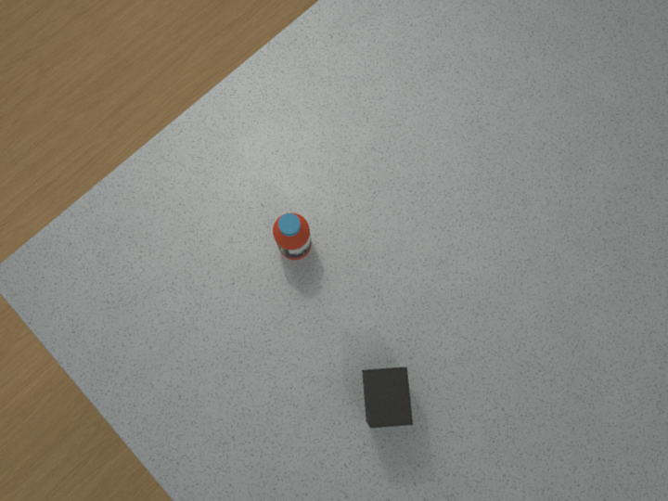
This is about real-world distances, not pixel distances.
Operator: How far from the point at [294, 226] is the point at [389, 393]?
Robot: 10 inches.
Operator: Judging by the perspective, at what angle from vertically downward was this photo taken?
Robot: 14 deg.
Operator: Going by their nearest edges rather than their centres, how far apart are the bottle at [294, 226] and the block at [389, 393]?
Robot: 8 inches.
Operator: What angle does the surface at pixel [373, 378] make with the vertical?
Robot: 90 deg.
